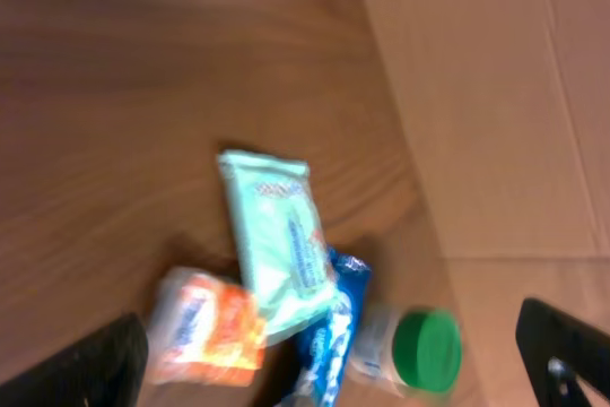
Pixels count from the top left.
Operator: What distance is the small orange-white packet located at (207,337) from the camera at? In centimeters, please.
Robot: ~22.4 centimeters.
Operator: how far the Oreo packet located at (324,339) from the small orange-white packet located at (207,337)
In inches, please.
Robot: ~3.8 inches.
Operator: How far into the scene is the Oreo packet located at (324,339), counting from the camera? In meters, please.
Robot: ~0.285 meters.
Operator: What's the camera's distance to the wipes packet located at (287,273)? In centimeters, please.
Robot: ~26.8 centimeters.
